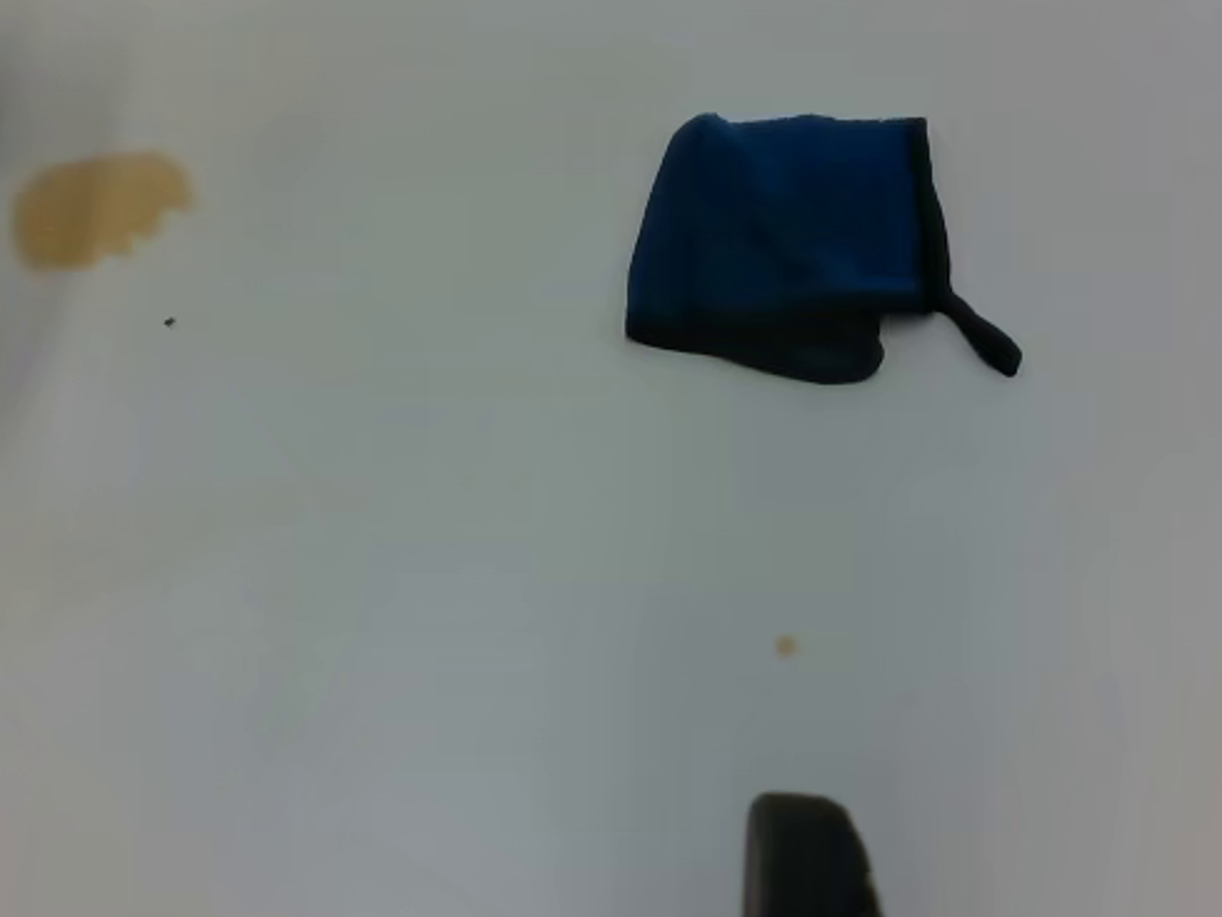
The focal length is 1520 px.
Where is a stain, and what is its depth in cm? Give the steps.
Location: (98, 208)
Endpoints: (13, 227), (192, 192)
Size in pixels = √((192 - 13)² + (227 - 192)²) = 182 px
Physical size ≈ 7.2 cm
Depth = focal length × physical size / size in pixels = 1520 × 7.2 / 182 = 60.1 cm
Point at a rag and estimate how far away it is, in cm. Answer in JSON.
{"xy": [783, 243], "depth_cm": 60.0}
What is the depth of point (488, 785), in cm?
48.8
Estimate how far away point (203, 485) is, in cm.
55.0
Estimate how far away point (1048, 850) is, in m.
0.477
